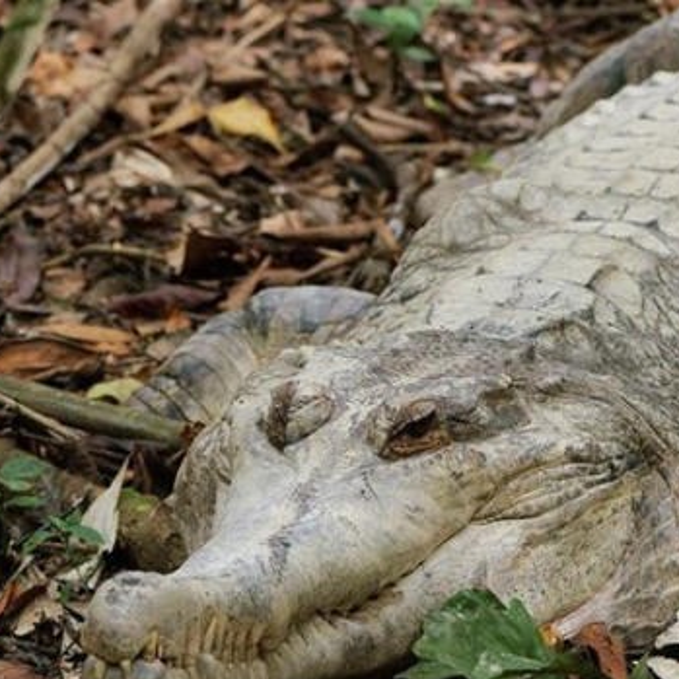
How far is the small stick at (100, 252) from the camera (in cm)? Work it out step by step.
Endpoints: (48, 260), (170, 260)
True size ≈ 35.5 cm
Size in the image = 170 - 48 = 122 px
Focal length ≈ 1770 px
Depth = focal length · true size / size in the image = 1770 · 35.5 / 122 = 515.0 cm
